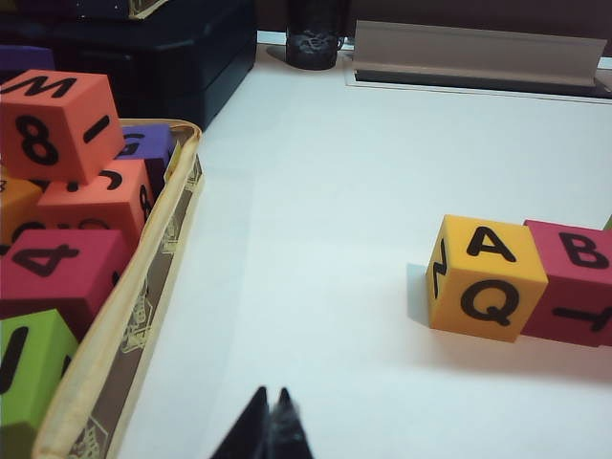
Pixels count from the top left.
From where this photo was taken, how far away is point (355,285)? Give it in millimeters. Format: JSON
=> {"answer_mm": 287}
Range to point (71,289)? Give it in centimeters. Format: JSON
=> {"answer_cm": 19.7}
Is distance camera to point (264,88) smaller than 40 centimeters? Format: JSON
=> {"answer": false}
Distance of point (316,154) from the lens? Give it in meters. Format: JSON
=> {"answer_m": 0.425}
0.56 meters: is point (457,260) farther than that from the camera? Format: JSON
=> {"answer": false}
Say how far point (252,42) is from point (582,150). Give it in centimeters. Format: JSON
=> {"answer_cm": 41.8}
